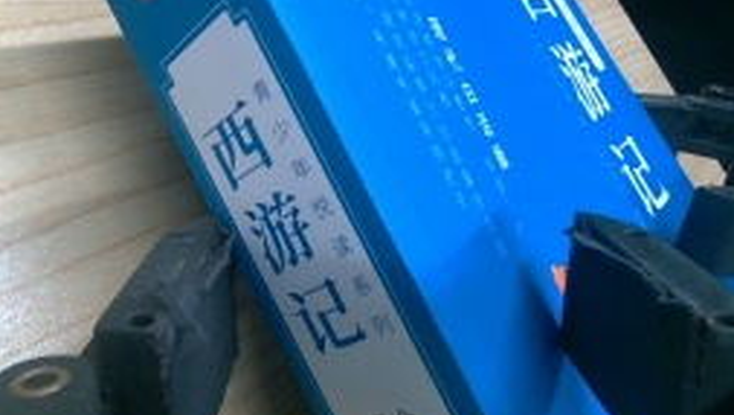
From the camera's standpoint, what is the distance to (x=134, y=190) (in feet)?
0.386

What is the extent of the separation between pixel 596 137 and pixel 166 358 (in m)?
0.140

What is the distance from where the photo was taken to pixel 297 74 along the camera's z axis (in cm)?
7.9

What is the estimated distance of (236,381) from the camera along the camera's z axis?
4.56 inches

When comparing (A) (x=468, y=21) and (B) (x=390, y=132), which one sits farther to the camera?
(A) (x=468, y=21)

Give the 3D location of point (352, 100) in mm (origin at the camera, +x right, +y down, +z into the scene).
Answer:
(-2, -14, 84)

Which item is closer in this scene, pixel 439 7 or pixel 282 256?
pixel 282 256

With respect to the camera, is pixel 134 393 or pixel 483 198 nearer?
pixel 134 393

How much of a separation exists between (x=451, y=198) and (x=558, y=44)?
0.370 ft

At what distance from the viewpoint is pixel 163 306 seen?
6.8 cm

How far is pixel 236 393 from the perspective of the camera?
0.376 ft

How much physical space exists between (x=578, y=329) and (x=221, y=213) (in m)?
0.054

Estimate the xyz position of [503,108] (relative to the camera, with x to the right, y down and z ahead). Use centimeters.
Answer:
(2.7, -1.9, 12.6)

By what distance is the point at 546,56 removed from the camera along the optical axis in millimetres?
174

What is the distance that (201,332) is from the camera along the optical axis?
0.244 feet

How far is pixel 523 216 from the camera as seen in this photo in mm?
105

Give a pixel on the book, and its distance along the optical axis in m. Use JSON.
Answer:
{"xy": [416, 210], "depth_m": 0.083}

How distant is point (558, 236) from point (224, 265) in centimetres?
6.3
